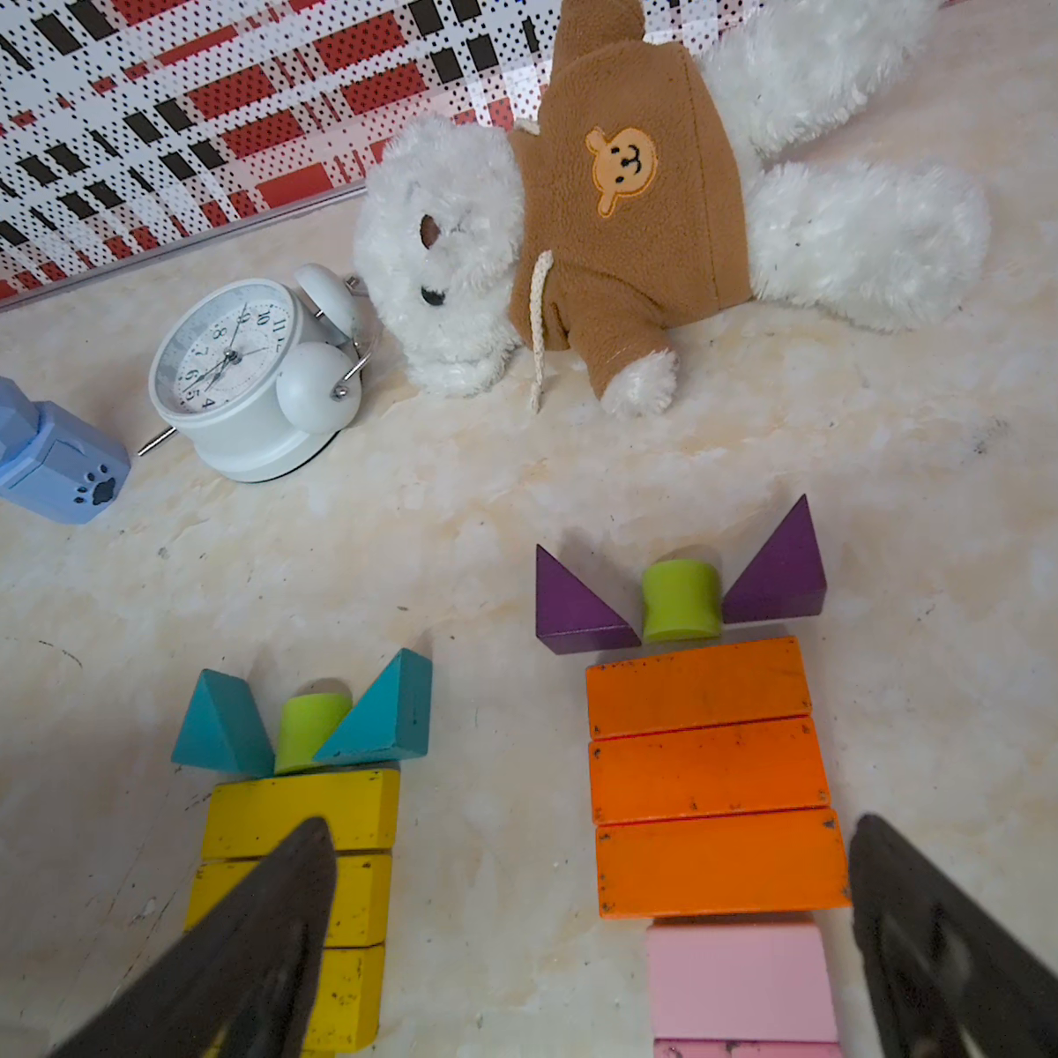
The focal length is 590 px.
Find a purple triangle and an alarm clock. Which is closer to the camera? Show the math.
Purple triangle: at (579, 626), depth ≈ 25.2 cm
Alarm clock: at (256, 361), depth ≈ 35.6 cm
Comparison: 25.2 < 35.6
Closer to the camera: purple triangle
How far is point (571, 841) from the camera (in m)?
0.245
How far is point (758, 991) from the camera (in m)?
0.198
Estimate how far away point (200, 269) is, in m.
0.494
